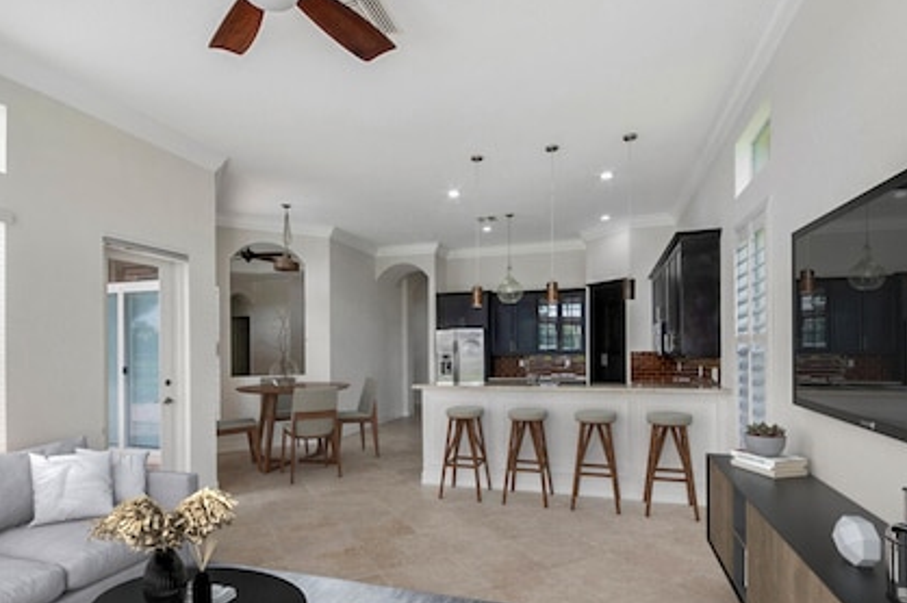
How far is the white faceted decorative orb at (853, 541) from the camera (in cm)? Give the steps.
Edges: (856, 515), (856, 567)
Real span ~ 14.9 cm
Span in the image = 567 - 515 = 52 px
Focal length ~ 550 px
Distance = focal length * real span / span in the image = 550 * 14.9 / 52 = 157.6 cm
